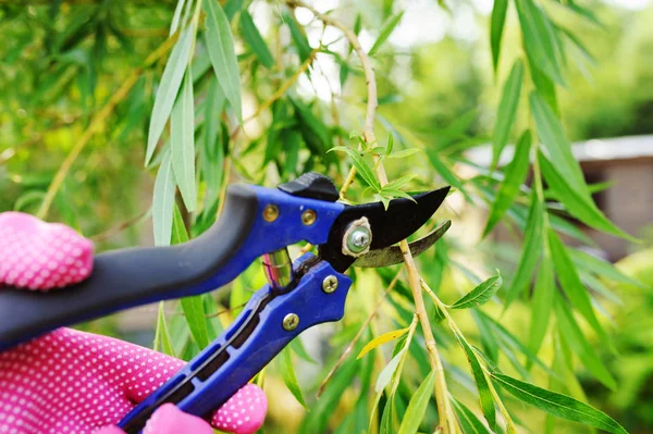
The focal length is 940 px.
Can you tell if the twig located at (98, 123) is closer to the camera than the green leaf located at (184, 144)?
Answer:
No
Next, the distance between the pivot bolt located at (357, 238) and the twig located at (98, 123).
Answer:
0.336 metres
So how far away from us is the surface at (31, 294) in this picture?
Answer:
0.316 metres
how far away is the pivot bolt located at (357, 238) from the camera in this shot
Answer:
0.358 metres
